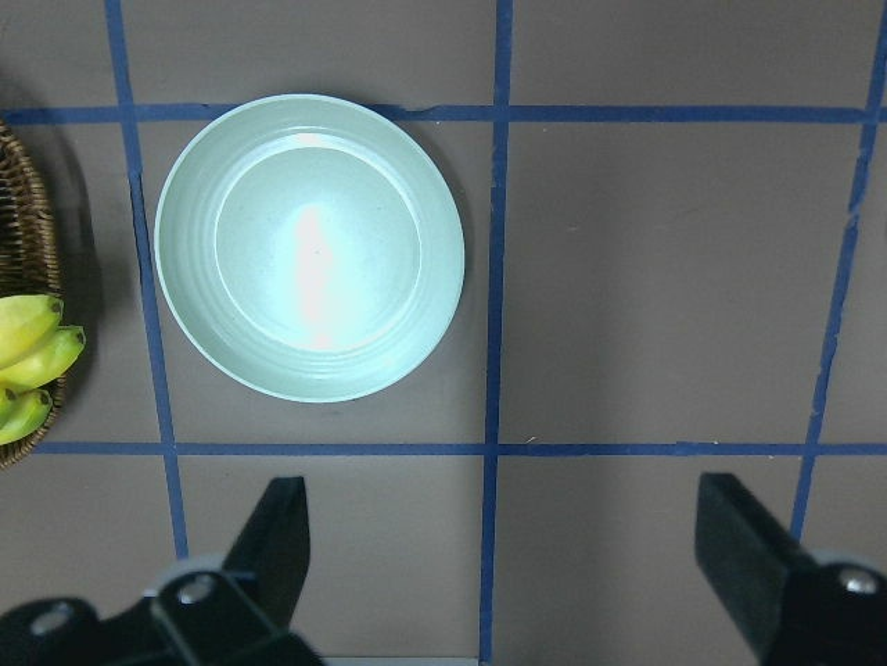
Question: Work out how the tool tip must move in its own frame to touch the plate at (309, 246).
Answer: You'd move 11.5 cm left, 3.7 cm up and 28.5 cm forward.

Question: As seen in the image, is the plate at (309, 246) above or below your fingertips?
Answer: In the image, the plate at (309, 246) is above the fingertips.

